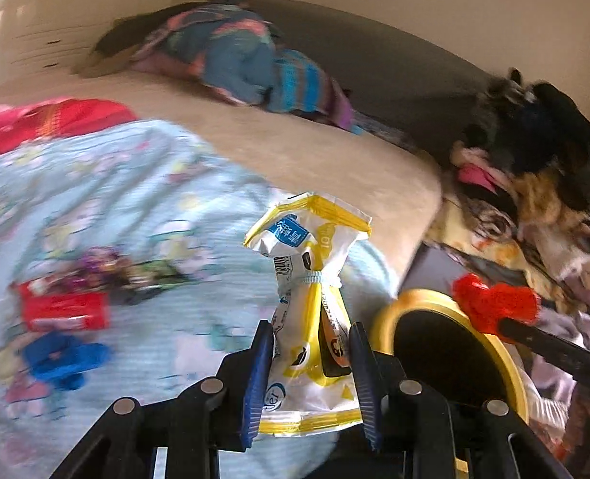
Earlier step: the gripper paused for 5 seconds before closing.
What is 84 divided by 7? 12
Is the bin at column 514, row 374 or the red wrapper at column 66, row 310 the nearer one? the red wrapper
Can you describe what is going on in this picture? A black gripper holds a crumpled white and yellow wrapper over a bed with a light blue patterned cover, with a few small items on the left, a yellow-rimmed black container on the right, and another gripper holding something red near it.
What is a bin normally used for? A bin is normally used for holding rubbish or other items that are dropped into it.
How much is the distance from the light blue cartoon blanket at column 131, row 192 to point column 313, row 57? 1536 mm
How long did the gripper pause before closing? 5 seconds
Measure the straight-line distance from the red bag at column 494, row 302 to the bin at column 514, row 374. 198 mm
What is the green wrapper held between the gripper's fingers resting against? The wrapper between the fingers isn't green; it is mostly white and yellow with a blue label.
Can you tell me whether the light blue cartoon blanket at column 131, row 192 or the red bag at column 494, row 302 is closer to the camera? the red bag
